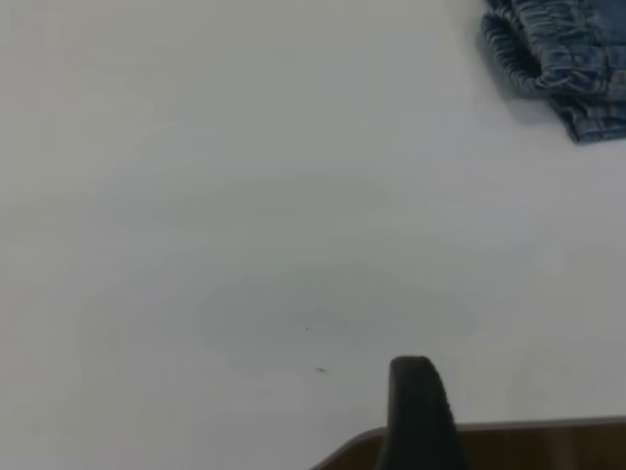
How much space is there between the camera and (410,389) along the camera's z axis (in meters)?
0.11

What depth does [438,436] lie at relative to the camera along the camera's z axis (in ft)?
0.32

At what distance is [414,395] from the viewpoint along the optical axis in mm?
109

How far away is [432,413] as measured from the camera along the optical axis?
103 millimetres
